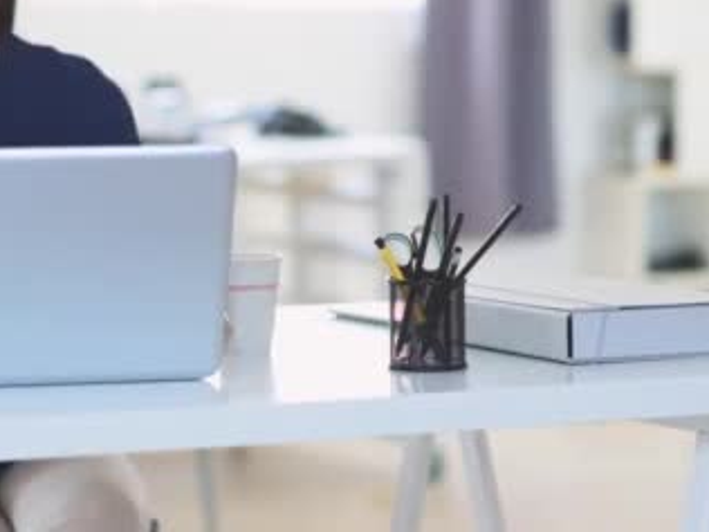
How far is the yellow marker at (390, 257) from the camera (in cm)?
360.8
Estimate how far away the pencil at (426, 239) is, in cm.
357.7
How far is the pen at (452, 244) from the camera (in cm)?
356.8
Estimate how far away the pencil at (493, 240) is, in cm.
361.8
